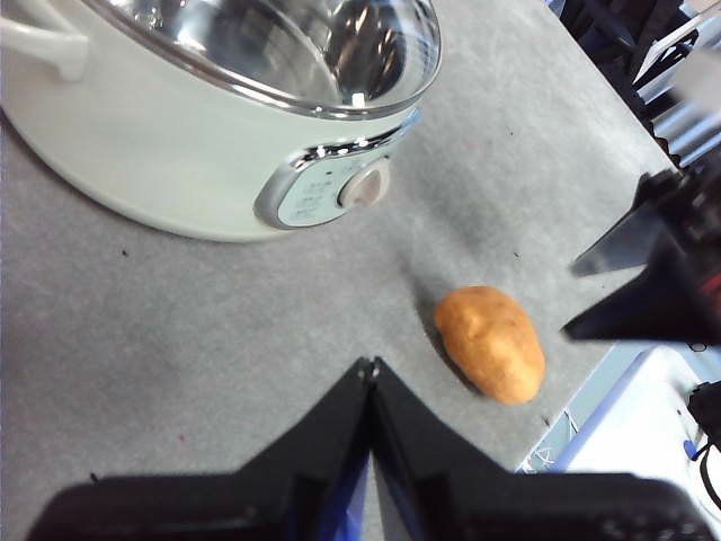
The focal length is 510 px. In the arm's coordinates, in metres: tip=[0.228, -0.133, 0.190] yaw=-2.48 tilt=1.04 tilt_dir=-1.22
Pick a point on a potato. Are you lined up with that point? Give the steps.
Potato: pixel (492, 344)
Going straight down, the gripper lands at: (198, 517)
Gap right in the picture ≈ 0.172 m
Gap up in the picture ≈ 0.117 m
Picture right, in the arm's axes = (cos(yaw), sin(yaw)) = (cos(-2.48), sin(-2.48)) = (-0.789, -0.614)
Picture up, in the arm's axes = (-sin(yaw), cos(yaw)) = (0.614, -0.789)
Move = gap right × picture right + gap up × picture up = 0.172 × (-0.789, -0.614) + 0.117 × (0.614, -0.789) = (-0.064, -0.198) m
Goal = tip + move = (0.228, -0.133) + (-0.064, -0.198) = (0.164, -0.331) m
Distance to move = √((-0.064)² + (-0.198)²) = 0.208 m
Lined up (within 0.02 m)? 0.208 ≥ 0.02, so no
